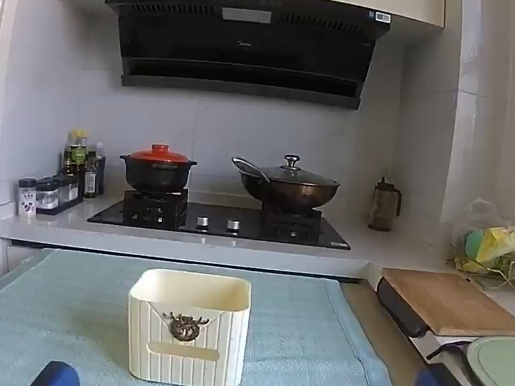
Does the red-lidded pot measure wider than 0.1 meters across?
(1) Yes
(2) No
1
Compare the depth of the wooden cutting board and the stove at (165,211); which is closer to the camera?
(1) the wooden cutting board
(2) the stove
1
